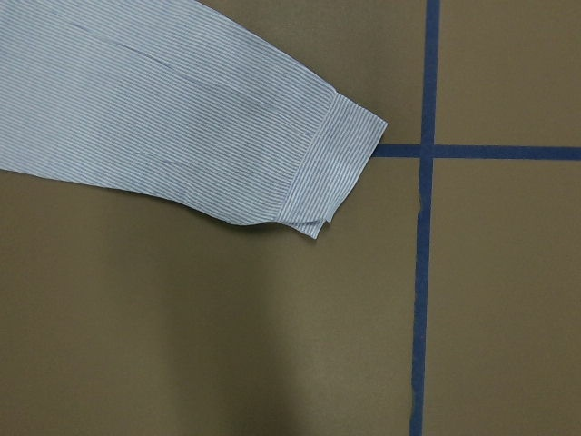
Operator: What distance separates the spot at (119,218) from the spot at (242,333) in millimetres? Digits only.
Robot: 131
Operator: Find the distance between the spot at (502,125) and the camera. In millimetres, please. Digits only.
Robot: 313
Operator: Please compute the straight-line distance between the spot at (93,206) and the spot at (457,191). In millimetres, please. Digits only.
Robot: 277
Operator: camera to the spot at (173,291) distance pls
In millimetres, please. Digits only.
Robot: 326
